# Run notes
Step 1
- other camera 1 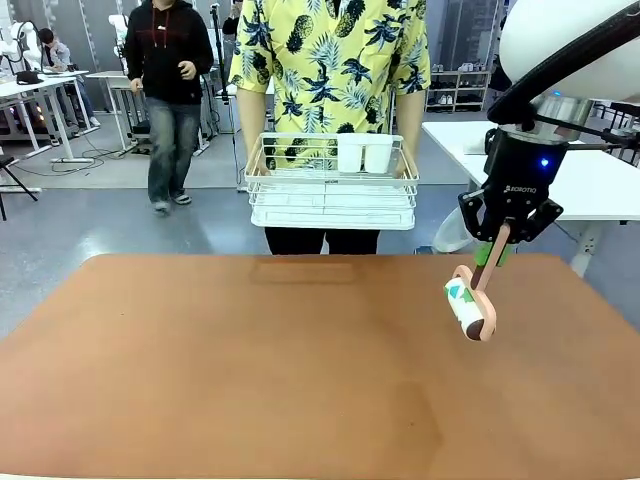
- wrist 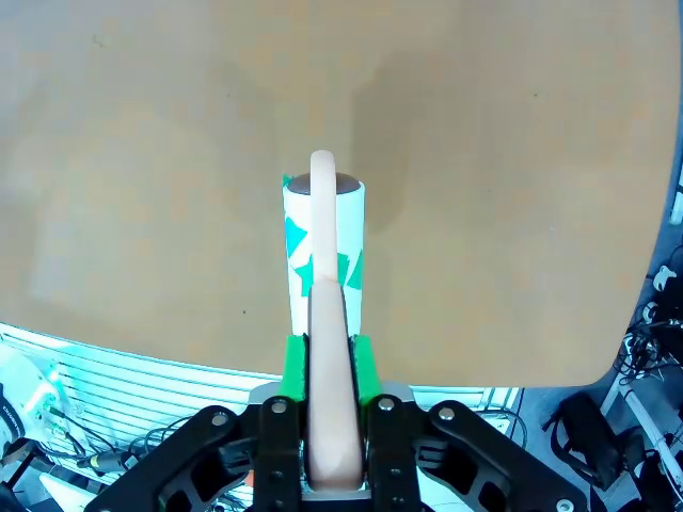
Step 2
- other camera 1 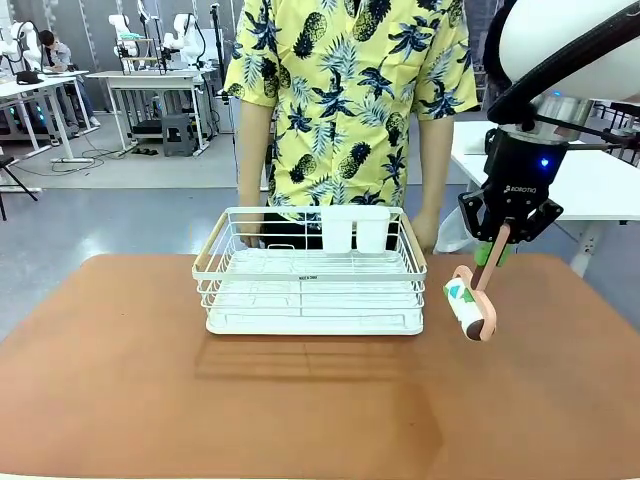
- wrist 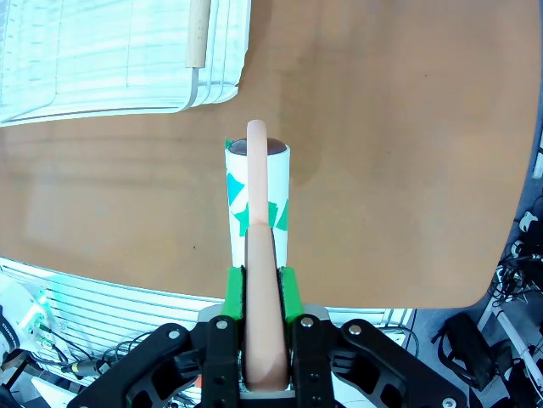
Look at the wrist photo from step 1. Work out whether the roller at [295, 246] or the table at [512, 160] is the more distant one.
The table
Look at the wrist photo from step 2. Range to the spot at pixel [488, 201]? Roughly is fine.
14 inches
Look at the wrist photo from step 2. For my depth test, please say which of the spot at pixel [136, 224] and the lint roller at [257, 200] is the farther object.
The spot at pixel [136, 224]
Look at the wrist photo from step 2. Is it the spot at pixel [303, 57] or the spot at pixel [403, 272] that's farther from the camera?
The spot at pixel [403, 272]
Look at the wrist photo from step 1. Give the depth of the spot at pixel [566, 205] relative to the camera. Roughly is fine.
13 inches
